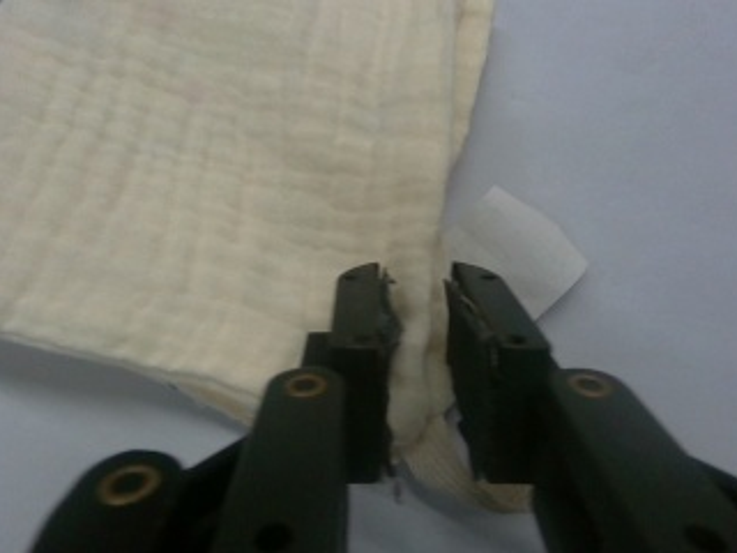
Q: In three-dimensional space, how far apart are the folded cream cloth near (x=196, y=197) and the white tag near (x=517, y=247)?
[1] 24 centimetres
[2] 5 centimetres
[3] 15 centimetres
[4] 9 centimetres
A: 4
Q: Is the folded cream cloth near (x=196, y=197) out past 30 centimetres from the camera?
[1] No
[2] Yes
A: 1
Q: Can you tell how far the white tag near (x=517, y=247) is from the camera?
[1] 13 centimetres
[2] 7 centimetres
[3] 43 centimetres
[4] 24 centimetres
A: 1
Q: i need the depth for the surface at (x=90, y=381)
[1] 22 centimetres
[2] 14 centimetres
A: 2
